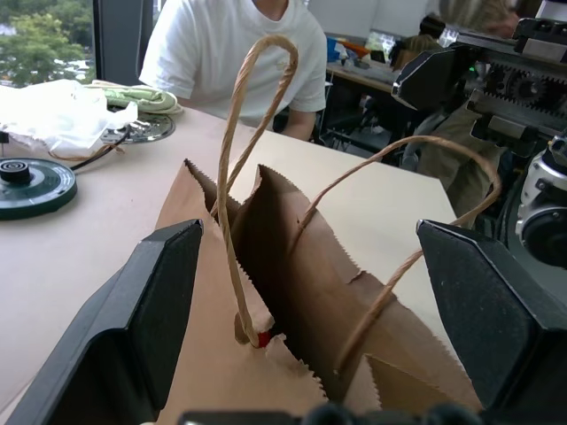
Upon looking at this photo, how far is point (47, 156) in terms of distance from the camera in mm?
453

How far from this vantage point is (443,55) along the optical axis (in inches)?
7.55

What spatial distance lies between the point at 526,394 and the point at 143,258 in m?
0.080

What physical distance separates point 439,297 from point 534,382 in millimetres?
32

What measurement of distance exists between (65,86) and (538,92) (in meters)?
0.681

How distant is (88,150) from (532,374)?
0.529 m

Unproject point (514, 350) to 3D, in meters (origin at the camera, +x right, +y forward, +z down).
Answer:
(0.044, 0.064, 0.025)

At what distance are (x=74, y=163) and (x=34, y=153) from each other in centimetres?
4.9

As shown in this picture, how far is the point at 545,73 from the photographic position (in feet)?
0.557

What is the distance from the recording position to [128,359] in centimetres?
6.2

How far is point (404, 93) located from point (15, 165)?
41.8 cm

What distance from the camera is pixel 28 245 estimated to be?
0.330m

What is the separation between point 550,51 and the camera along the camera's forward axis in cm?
16.5

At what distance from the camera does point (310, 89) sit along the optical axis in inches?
34.88

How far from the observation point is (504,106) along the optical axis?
18.6cm

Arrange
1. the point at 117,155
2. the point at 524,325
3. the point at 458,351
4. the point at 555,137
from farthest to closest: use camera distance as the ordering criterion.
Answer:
the point at 117,155, the point at 555,137, the point at 458,351, the point at 524,325

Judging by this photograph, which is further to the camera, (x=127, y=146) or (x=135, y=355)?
(x=127, y=146)

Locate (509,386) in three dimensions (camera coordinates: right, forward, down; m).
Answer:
(0.044, 0.065, 0.033)

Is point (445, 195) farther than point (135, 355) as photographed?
Yes

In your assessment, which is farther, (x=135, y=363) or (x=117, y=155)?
(x=117, y=155)

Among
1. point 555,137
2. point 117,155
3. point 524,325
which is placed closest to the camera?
point 524,325

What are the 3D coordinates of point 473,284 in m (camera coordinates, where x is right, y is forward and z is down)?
(0.043, 0.077, 0.016)

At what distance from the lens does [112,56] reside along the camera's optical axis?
0.964 metres
